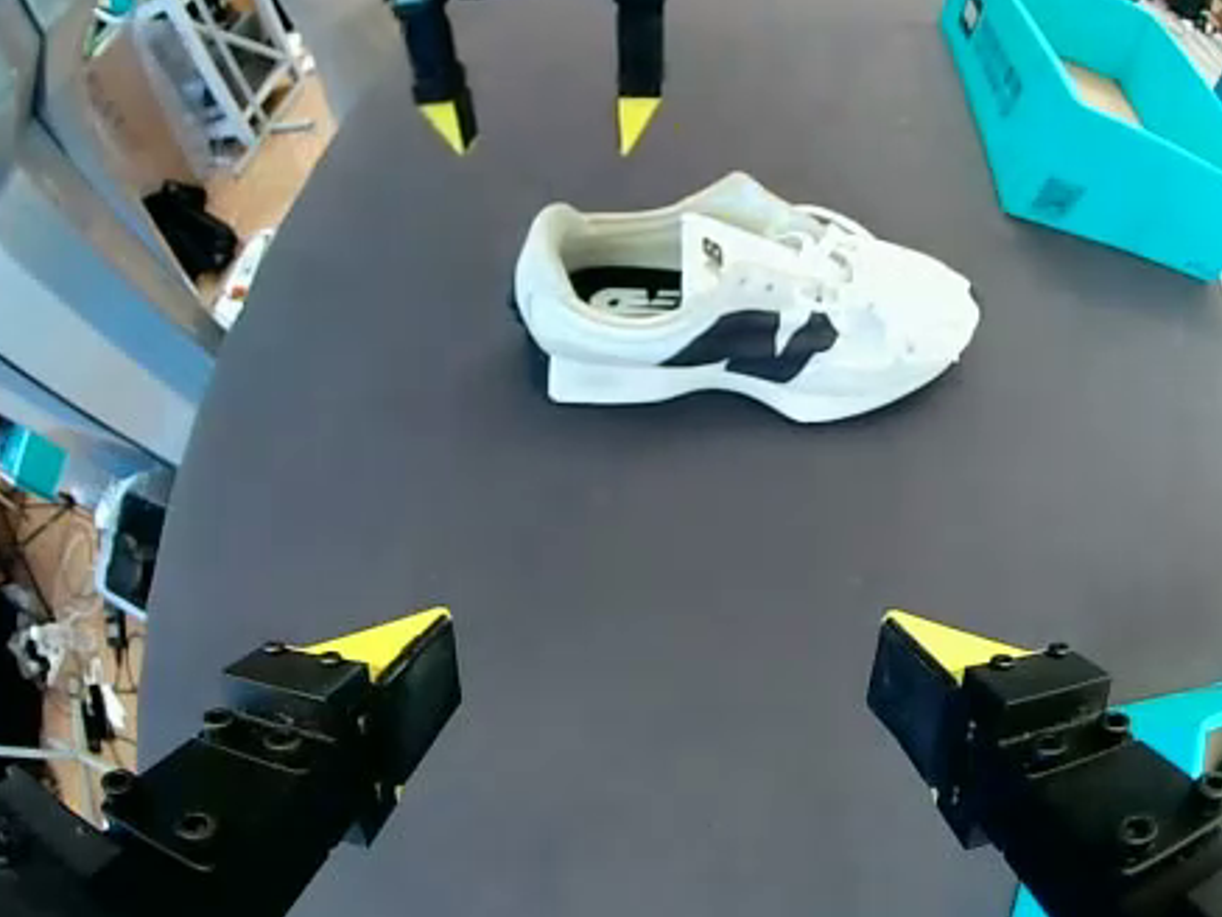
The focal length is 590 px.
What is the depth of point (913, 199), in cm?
44.4
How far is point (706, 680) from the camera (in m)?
0.306
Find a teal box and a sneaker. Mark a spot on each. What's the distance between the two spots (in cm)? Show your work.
Teal box: at (1105, 127), depth ≈ 32.1 cm
Sneaker: at (742, 294), depth ≈ 29.3 cm
Gap in the image plane ≈ 33.9 cm
Depth gap = 32.1 − 29.3 = 2.8 cm
Distance = √(gap in the image plane² + depth gap²) = √(33.9² + 2.8²) = 34.0 cm
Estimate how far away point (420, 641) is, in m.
0.096
